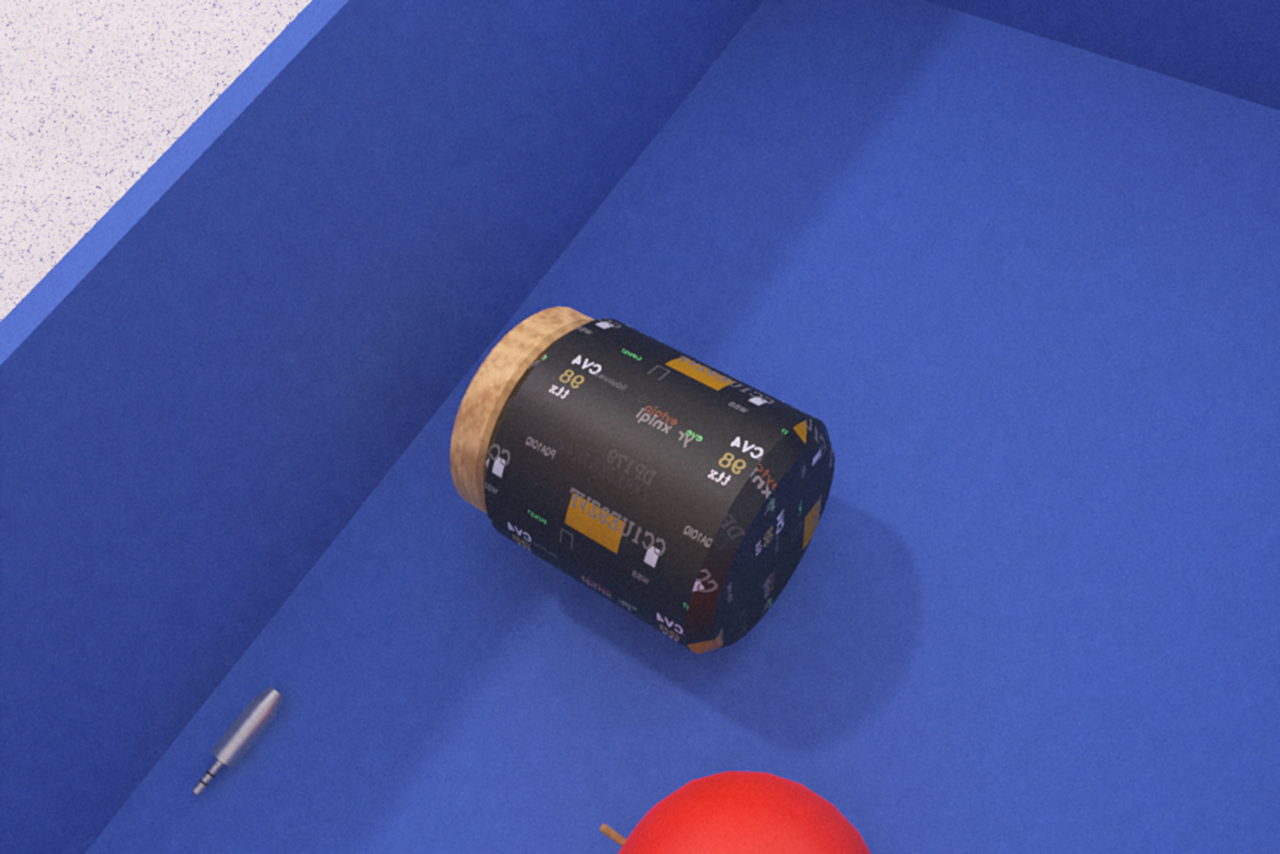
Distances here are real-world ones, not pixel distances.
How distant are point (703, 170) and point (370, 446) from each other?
184 millimetres

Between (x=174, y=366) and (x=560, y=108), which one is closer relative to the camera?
(x=174, y=366)

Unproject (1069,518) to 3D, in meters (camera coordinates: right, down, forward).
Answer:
(0.146, 0.031, 0.397)

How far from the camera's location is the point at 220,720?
42.1 cm

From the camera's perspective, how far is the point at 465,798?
0.39 m

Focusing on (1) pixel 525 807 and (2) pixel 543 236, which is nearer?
(1) pixel 525 807

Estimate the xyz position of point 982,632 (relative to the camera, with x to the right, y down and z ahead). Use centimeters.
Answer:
(11.3, 6.8, 38.5)

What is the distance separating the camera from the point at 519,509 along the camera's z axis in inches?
14.48

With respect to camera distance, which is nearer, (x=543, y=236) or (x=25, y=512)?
(x=25, y=512)

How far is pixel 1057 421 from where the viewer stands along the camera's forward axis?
0.41 meters

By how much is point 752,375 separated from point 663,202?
95 mm

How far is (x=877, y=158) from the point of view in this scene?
0.48m

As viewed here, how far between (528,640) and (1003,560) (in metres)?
0.17

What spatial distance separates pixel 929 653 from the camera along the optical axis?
1.262 ft

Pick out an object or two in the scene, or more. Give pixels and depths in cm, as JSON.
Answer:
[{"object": "jar", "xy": [642, 473], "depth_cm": 34.4}]

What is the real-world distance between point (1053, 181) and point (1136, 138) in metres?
0.04

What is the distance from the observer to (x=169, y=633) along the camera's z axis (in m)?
0.39

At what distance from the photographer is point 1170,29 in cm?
45.8
